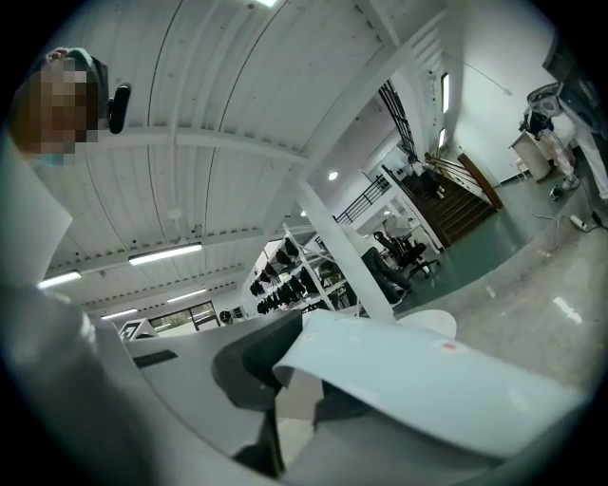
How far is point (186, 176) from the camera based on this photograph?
4.473 feet

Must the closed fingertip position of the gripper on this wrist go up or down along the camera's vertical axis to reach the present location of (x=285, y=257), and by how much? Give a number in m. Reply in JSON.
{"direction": "down", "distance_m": 0.144}

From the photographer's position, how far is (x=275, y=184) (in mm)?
2338

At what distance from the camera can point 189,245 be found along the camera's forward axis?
193.1 centimetres

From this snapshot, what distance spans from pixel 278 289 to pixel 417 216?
9.942ft

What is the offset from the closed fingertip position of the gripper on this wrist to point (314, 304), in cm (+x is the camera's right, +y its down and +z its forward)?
(9.6, 67.5, 151.9)

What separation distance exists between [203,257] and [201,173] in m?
2.267

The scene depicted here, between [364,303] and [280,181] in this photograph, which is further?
[280,181]

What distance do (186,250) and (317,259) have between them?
2079mm

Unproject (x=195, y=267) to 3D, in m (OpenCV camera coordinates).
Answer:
(-2.837, 0.628, 3.108)

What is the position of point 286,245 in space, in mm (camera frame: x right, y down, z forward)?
(-253, 36, 1735)

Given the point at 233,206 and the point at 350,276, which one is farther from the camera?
the point at 233,206

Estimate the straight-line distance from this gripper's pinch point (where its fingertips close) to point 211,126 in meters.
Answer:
1.840

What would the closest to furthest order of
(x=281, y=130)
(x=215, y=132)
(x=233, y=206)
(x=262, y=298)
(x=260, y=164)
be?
(x=215, y=132)
(x=281, y=130)
(x=260, y=164)
(x=233, y=206)
(x=262, y=298)

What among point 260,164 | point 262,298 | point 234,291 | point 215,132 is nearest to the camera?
point 215,132

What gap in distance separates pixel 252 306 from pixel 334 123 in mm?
5959

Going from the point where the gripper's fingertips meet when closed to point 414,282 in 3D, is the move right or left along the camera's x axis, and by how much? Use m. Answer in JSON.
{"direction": "right", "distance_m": 1.791}

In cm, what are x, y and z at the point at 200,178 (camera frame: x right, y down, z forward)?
(-135.3, -80.9, 151.3)

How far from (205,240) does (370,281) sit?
290.3 cm

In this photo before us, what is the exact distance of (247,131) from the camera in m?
1.334

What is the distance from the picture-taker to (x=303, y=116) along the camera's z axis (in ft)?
4.826

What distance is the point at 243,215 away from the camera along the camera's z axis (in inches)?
102.42

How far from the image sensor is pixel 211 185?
169.0 cm

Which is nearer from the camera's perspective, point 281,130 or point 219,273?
point 281,130

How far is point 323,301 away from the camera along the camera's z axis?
1536 mm

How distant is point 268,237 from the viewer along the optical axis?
3318mm

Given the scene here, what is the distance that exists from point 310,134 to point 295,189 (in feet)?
2.757
